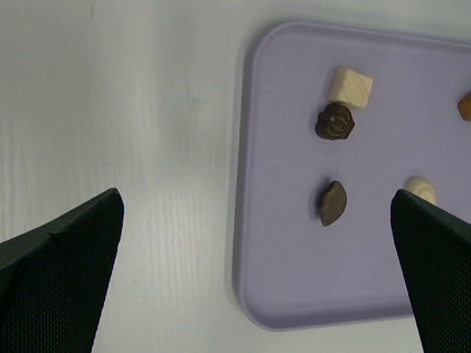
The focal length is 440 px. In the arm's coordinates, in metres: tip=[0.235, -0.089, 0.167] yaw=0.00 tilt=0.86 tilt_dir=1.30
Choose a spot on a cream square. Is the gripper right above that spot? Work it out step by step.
Cream square: pixel (350, 86)
Where the gripper would land: (188, 164)
Error right in the picture ≈ 0.112 m
Error up in the picture ≈ 0.054 m
Picture right, in the arm's axes = (cos(yaw), sin(yaw)) = (cos(0.00), sin(0.00)) = (1.000, 0.000)
Picture up, in the arm's axes = (-sin(yaw), cos(yaw)) = (0.000, 1.000)
Move = error right · picture right + error up · picture up = 0.112 · (1.000, 0.000) + 0.054 · (0.000, 1.000) = (0.112, 0.054) m
New position = tip + move = (0.235, -0.089) + (0.112, 0.054) = (0.347, -0.035) m
Distance to move = √(0.112² + 0.054²) = 0.124 m
Lined up (within 0.02 m)? 0.124 ≥ 0.02, so no
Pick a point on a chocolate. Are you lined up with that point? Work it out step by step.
Chocolate: pixel (336, 124)
Where the gripper would land: (188, 164)
Error right in the picture ≈ 0.100 m
Error up in the picture ≈ 0.027 m
Picture right, in the arm's axes = (cos(yaw), sin(yaw)) = (cos(0.00), sin(0.00)) = (1.000, 0.000)
Picture up, in the arm's axes = (-sin(yaw), cos(yaw)) = (0.000, 1.000)
Move = error right · picture right + error up · picture up = 0.100 · (1.000, 0.000) + 0.027 · (0.000, 1.000) = (0.100, 0.027) m
New position = tip + move = (0.235, -0.089) + (0.100, 0.027) = (0.335, -0.062) m
Distance to move = √(0.100² + 0.027²) = 0.104 m
Lined up (within 0.02 m)? 0.104 ≥ 0.02, so no
